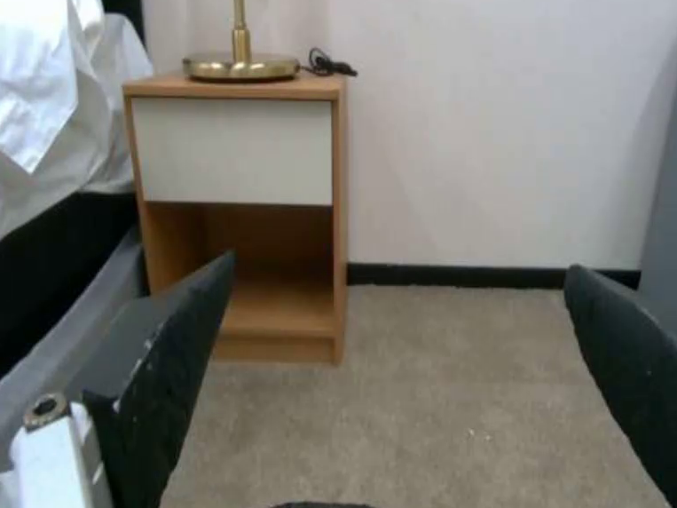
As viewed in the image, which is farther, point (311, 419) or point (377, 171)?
point (377, 171)

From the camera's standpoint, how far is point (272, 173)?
828mm

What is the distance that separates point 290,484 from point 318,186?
40.2cm

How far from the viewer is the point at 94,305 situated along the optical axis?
75.5 centimetres

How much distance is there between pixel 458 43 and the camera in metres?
1.055

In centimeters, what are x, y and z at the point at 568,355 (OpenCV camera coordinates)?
(53.1, 17.5, 95.3)

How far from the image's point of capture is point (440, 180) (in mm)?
1142

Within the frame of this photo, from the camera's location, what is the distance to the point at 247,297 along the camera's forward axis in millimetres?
1038

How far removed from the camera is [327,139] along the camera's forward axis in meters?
0.804

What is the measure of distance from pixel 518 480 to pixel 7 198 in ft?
2.624

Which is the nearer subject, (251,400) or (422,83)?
(251,400)

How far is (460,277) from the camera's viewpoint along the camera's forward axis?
3.945 feet

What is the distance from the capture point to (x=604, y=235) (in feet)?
3.740

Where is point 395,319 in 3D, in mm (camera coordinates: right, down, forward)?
(146, 123, 1082)

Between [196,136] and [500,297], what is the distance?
82.4cm

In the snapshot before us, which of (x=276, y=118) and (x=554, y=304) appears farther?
(x=554, y=304)

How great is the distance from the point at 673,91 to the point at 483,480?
0.907 metres

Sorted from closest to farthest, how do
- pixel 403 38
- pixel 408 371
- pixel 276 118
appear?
pixel 276 118, pixel 408 371, pixel 403 38

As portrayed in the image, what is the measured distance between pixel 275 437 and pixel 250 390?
0.414ft

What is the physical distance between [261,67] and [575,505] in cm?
78.5

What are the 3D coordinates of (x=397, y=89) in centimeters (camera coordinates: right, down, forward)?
(15.1, -31.1, 109.6)

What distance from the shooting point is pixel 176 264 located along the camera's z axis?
998 mm

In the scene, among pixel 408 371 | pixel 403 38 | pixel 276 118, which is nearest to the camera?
pixel 276 118
